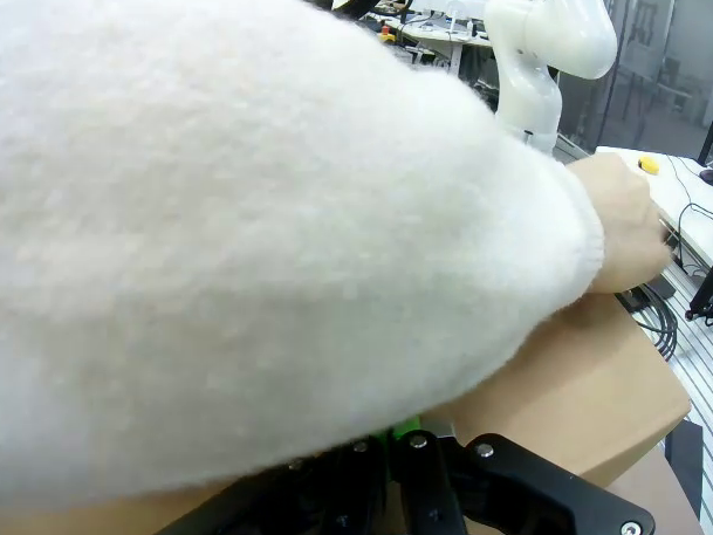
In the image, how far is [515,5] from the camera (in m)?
0.548

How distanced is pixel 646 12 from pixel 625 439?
3.287 m

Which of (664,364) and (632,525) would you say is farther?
(664,364)

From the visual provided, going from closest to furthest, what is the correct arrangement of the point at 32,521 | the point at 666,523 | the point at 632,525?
the point at 632,525
the point at 32,521
the point at 666,523

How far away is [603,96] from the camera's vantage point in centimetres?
274.7

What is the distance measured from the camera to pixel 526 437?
0.153 meters

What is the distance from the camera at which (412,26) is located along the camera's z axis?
1932 mm

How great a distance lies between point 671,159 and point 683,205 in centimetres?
32.0

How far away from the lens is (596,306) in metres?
0.214

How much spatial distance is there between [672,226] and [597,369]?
75.5cm

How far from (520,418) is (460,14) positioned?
85.75 inches

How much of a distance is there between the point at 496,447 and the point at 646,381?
135 mm

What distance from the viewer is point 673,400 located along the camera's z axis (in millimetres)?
164

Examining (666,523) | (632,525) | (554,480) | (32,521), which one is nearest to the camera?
(632,525)

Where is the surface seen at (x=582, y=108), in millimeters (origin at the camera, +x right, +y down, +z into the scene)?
(1872, -1314, 2994)

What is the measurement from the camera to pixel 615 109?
2.682 m

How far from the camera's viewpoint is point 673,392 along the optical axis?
168 mm

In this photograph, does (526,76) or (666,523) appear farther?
(526,76)

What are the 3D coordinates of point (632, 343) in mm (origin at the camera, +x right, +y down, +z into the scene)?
(150, 41, 194)

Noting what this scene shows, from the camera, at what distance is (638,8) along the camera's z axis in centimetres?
212.3

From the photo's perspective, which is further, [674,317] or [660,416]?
[674,317]

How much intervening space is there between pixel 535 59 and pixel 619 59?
285.1 cm

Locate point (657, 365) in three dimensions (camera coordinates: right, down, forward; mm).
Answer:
(161, 52, 182)
